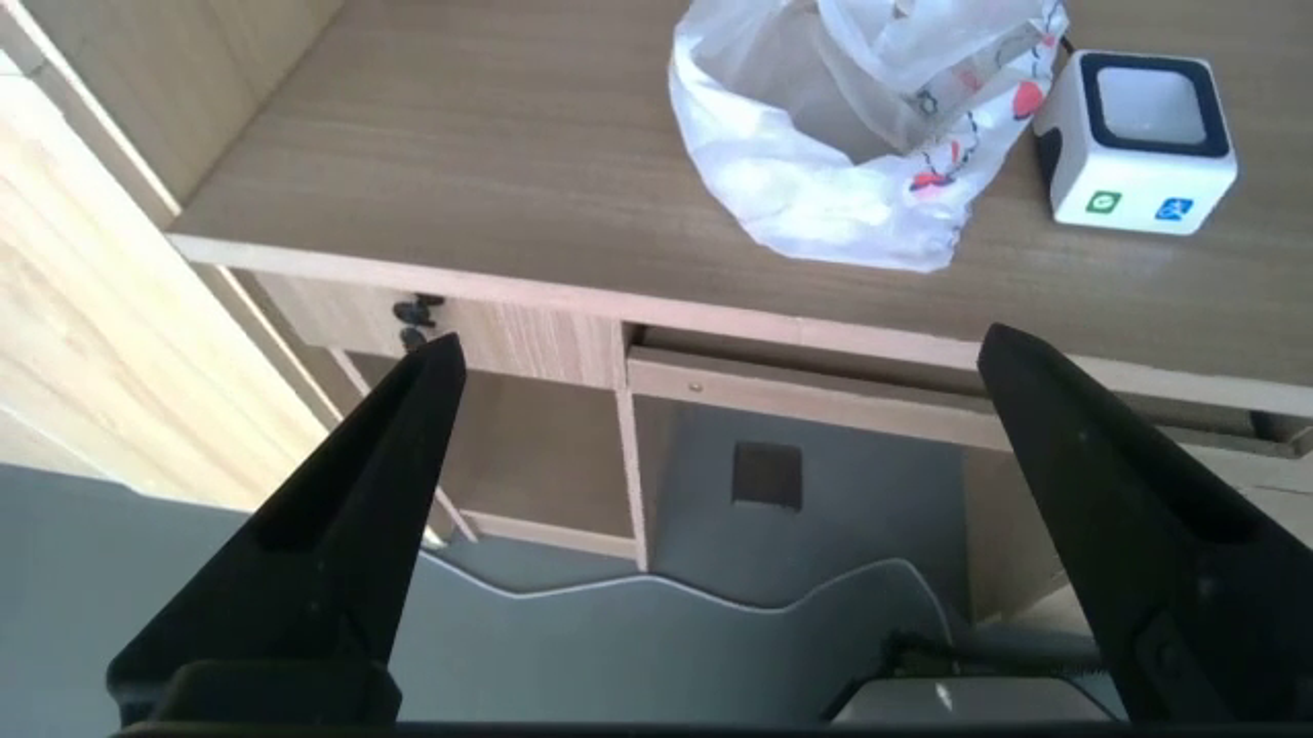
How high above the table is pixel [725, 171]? about 37 millimeters
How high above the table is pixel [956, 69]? about 26 millimeters
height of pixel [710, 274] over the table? about 0 millimeters
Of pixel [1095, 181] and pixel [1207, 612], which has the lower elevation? pixel [1095, 181]
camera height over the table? about 338 millimeters
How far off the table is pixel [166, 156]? about 29 millimeters
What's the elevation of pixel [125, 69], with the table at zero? about 84 millimeters
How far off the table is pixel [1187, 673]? about 252 millimeters
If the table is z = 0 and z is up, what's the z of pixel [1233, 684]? about 258 millimeters
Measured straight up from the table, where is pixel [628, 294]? about 0 millimeters
